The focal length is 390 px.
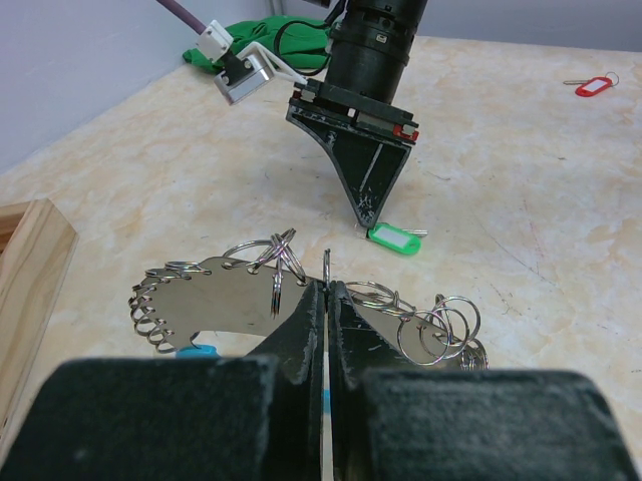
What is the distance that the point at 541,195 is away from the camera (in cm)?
36.0

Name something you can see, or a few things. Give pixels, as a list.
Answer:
- keyring [222,295]

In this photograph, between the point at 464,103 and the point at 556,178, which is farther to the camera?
the point at 464,103

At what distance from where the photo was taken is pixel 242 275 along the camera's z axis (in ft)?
0.498

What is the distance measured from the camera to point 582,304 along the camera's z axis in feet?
0.917

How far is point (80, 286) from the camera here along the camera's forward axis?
13.78 inches

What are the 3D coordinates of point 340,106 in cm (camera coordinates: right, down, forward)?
(1.1, -10.0, 29.1)

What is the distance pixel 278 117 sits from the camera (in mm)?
519

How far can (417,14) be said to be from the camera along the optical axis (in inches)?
10.90

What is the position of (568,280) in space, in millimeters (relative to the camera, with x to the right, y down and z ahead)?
(184, 30, 295)

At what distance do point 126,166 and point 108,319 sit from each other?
0.232 m

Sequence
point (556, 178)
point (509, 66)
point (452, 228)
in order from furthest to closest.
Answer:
point (509, 66) > point (556, 178) > point (452, 228)

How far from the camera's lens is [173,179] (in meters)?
0.448

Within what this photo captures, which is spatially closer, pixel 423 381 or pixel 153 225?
pixel 423 381

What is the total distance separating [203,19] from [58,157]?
37.2 centimetres

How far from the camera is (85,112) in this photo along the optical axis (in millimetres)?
576

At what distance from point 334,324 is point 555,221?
308 mm

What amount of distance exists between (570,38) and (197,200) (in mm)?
609
